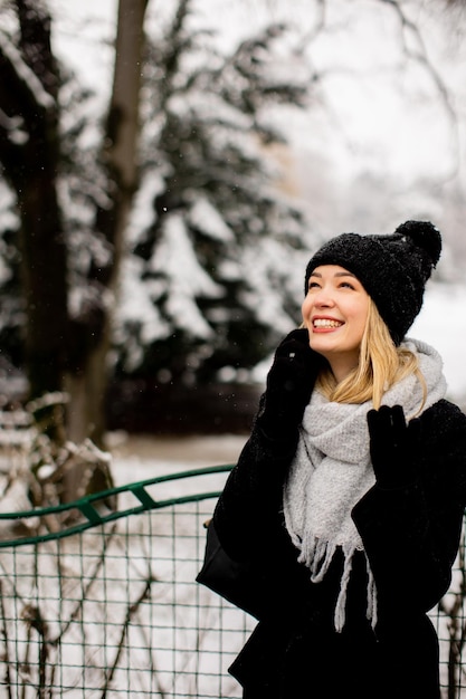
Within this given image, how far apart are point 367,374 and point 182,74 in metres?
7.37

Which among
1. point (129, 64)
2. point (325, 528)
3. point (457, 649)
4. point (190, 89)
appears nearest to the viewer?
point (325, 528)

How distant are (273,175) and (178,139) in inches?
50.8

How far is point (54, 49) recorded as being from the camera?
17.6 ft

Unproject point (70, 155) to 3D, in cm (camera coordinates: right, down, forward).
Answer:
(-159, -190, 689)

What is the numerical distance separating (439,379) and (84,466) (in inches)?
167

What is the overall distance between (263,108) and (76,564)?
606 cm

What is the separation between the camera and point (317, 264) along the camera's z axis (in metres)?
1.65

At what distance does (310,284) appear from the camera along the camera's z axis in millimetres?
1679

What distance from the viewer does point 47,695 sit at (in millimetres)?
2650

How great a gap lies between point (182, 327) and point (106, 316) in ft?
10.0

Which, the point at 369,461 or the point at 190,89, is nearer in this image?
the point at 369,461

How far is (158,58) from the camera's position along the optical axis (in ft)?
25.5

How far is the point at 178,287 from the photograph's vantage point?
8859mm

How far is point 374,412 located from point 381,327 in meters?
0.25

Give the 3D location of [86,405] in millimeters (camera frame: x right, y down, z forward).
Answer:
(-1199, 462, 5758)

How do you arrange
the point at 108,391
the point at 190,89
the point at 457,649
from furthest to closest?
1. the point at 108,391
2. the point at 190,89
3. the point at 457,649

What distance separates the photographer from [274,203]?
8.83m

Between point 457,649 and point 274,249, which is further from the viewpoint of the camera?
point 274,249

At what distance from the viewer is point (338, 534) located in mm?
1523

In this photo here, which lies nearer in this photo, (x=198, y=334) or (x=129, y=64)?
(x=129, y=64)

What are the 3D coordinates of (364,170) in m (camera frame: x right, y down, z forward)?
(1.85, -2.51, 9.84)

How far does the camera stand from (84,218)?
6.64m
